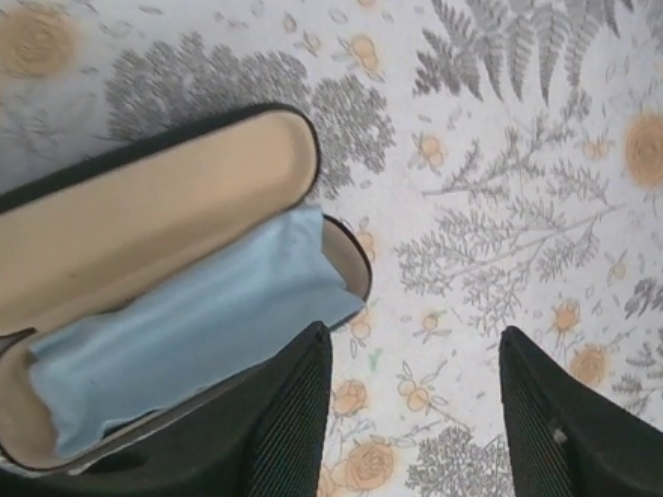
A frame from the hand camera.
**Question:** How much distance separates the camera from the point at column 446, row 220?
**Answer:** 0.342 meters

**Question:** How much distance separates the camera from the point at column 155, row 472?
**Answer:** 0.072 meters

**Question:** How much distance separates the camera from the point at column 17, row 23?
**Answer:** 0.278 meters

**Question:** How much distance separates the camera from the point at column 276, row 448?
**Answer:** 0.090 meters

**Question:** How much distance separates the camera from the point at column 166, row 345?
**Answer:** 0.285 meters

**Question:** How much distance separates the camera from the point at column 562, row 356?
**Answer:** 0.373 meters

